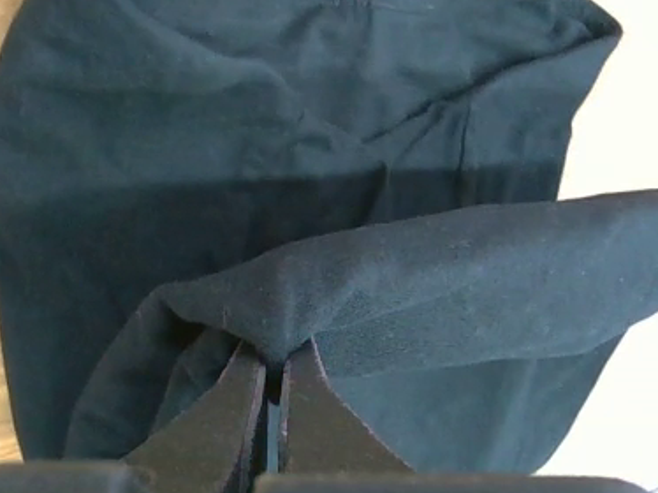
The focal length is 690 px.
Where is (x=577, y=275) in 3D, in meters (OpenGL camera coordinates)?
(0.080, -0.009, -0.224)

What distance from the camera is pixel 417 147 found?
27.3 cm

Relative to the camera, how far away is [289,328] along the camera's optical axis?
12.8cm

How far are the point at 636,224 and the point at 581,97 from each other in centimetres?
10.9

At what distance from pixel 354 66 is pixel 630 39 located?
0.196m

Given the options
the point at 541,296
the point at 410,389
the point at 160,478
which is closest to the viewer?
the point at 160,478

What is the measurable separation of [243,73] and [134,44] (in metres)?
0.037

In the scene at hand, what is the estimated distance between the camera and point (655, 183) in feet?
1.416

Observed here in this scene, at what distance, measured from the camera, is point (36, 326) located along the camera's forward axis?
0.194 m

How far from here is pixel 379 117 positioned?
25.8cm

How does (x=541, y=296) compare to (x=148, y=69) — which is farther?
(x=541, y=296)

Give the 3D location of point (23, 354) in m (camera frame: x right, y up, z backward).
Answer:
(-0.088, -0.031, -0.194)

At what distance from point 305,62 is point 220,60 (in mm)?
37

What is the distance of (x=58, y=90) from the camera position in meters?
0.178

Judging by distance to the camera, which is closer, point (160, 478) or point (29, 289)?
point (160, 478)

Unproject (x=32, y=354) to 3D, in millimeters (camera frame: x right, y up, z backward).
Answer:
(-86, -31, -196)

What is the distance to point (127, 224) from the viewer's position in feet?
0.665

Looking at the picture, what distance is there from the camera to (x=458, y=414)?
31.6 cm

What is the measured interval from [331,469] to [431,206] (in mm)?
217

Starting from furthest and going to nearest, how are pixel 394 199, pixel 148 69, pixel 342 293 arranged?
pixel 394 199 → pixel 148 69 → pixel 342 293

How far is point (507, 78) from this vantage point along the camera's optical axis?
292 mm

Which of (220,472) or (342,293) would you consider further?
(342,293)
